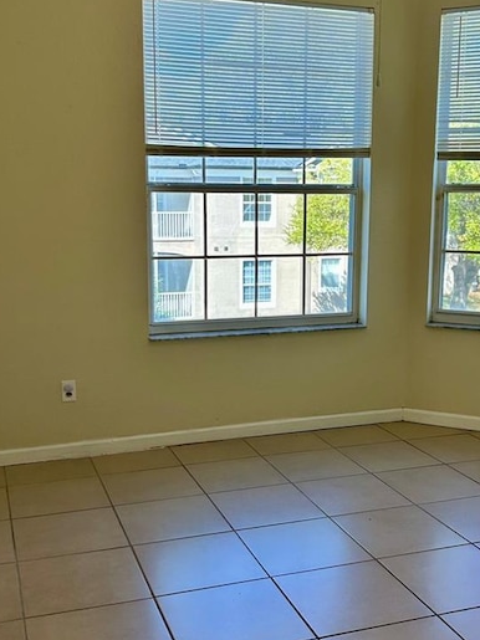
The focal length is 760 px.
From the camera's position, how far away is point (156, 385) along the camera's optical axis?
4.03 metres

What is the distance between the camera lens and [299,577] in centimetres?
274

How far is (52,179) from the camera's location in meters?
3.69

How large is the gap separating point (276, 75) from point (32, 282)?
65.2 inches

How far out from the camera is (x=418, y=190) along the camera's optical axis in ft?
14.1

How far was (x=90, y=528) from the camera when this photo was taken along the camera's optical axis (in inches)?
124

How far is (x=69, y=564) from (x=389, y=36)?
315 centimetres

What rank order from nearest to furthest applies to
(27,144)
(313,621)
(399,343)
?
1. (313,621)
2. (27,144)
3. (399,343)

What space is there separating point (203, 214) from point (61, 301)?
859 millimetres

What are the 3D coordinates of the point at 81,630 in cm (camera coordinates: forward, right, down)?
(242, -50, 98)

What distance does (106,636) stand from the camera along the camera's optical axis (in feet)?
7.82

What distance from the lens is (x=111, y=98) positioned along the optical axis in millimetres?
3724

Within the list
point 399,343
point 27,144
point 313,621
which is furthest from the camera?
point 399,343

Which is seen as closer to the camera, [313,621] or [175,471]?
[313,621]

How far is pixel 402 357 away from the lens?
4487mm

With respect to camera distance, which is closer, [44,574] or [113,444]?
[44,574]

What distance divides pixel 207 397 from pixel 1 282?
4.02ft

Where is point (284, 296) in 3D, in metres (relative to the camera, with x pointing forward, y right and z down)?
(4.25, 0.25, -0.13)

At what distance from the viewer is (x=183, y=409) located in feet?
13.5

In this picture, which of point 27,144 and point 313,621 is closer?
point 313,621

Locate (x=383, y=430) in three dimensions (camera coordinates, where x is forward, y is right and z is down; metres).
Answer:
(4.36, 0.84, 0.64)

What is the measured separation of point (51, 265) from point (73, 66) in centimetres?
96

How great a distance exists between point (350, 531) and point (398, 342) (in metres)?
1.63
